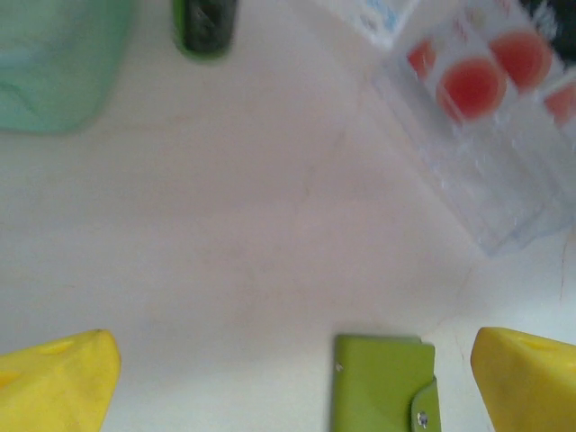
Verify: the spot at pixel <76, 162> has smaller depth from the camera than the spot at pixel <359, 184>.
yes
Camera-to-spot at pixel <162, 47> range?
285 millimeters
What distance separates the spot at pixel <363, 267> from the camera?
287 millimeters
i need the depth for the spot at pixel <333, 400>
256 millimeters
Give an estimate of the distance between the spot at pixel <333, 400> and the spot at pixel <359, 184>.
170 millimeters
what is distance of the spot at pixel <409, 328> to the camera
285 millimeters
